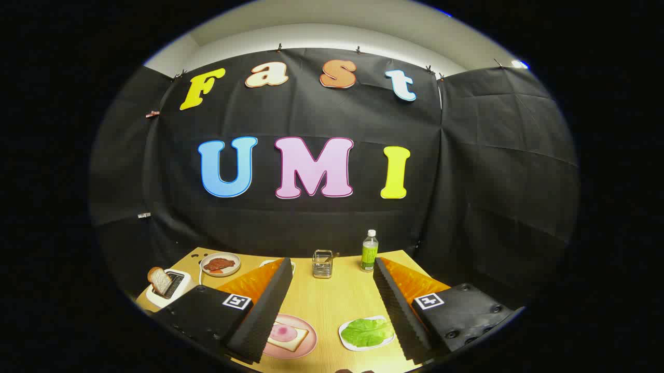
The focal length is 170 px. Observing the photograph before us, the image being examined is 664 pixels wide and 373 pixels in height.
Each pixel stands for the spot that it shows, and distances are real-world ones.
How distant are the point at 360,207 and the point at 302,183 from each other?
1.066 ft

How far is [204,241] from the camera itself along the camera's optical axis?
74.8cm

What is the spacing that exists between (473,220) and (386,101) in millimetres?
935

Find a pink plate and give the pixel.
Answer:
[306, 348]

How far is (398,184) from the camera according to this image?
2.950ft

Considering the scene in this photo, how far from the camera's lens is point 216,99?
0.617m

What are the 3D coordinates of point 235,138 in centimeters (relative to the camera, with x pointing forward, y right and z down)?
(69.1, -49.9, -31.4)

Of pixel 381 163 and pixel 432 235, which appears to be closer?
pixel 381 163

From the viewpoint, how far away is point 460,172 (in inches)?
32.51

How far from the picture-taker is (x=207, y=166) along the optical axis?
26.84 inches

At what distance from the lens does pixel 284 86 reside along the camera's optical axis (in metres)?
0.686

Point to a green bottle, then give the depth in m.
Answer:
[369, 252], 0.631 m

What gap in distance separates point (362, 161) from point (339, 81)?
53.6cm

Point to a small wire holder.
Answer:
(322, 263)

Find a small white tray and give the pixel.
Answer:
(345, 343)

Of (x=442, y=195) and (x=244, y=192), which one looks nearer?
(x=244, y=192)

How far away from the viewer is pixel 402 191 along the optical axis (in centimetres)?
91.3

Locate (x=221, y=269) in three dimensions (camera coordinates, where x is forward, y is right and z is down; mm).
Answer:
(566, -524, 398)

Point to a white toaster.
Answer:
(171,289)

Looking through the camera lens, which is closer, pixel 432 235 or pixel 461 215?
pixel 461 215

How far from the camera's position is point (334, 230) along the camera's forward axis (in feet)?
2.842

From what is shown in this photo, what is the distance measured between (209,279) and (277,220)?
1.597 feet

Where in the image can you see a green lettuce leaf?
(367, 332)
